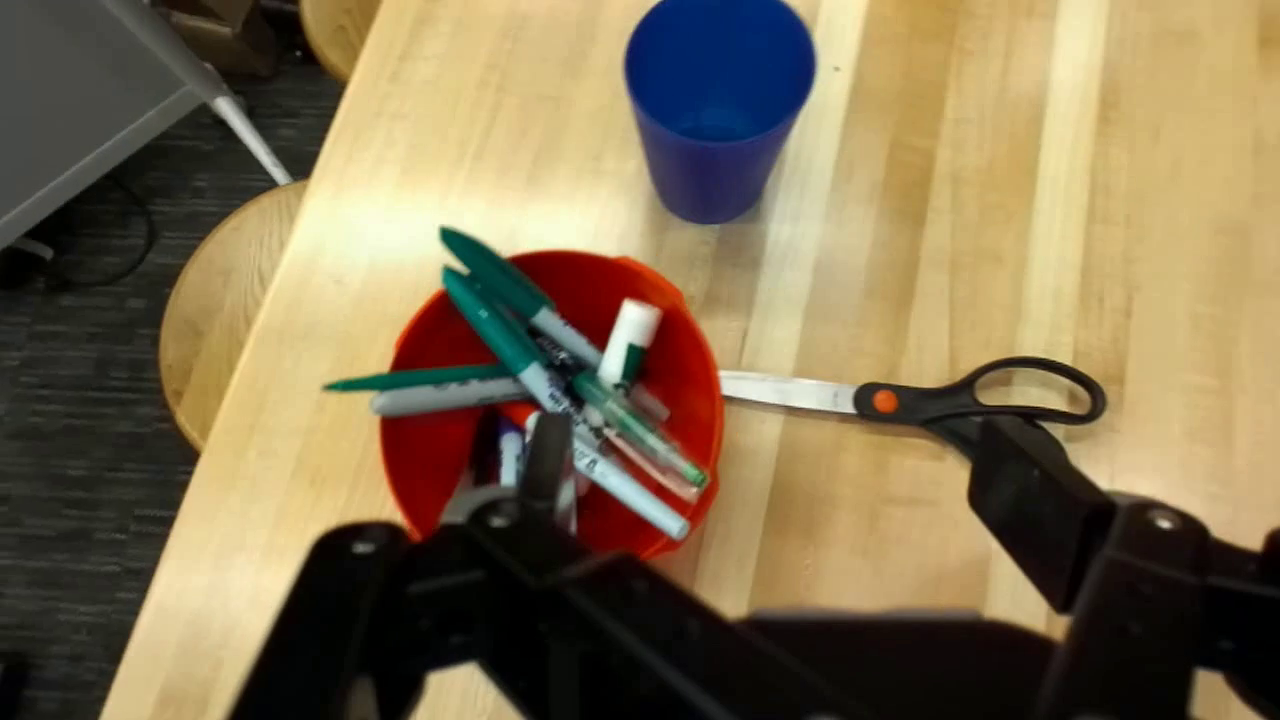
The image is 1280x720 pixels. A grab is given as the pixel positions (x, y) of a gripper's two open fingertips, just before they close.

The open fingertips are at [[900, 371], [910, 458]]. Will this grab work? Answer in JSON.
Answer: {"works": true}

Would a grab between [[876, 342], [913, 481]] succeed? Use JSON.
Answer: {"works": true}

